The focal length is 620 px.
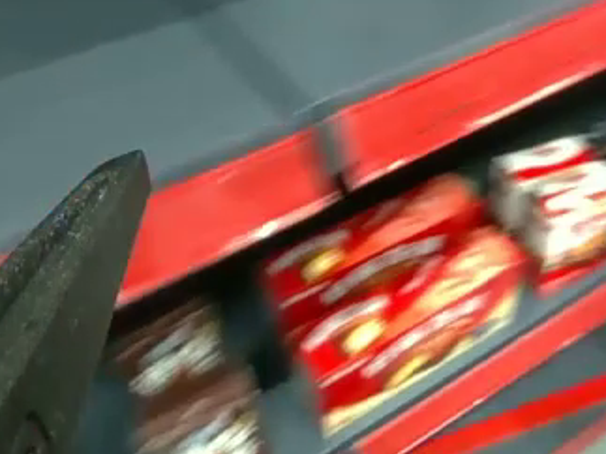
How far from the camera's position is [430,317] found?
565 millimetres

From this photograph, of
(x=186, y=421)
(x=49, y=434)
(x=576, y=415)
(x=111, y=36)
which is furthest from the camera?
(x=576, y=415)

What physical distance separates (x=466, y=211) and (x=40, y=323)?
0.599m

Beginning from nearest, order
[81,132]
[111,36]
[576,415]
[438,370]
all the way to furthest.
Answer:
[81,132]
[111,36]
[438,370]
[576,415]

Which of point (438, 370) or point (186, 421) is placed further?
point (438, 370)

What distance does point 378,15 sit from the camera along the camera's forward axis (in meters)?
0.352

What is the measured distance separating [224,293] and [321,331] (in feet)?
0.594

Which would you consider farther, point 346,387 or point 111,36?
point 346,387

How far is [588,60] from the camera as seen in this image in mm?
370

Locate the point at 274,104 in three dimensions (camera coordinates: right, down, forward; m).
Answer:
(-0.014, -0.060, 0.304)

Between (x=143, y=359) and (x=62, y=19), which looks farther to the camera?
(x=143, y=359)

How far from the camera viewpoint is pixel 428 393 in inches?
24.52

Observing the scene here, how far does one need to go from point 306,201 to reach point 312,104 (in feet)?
0.157

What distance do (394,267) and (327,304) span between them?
0.257 feet

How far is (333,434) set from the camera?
1.967ft

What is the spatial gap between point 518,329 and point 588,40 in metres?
0.375

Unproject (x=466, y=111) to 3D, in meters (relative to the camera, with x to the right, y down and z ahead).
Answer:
(0.090, -0.063, 0.338)

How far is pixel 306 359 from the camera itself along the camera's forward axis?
54.3 cm

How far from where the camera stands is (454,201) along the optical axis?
0.648 metres

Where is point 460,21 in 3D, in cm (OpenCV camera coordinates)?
(8.8, -11.5, 34.2)

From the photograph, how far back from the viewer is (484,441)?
3.215 ft

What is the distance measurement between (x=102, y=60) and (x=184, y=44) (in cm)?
4.6

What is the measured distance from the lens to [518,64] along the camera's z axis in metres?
0.344
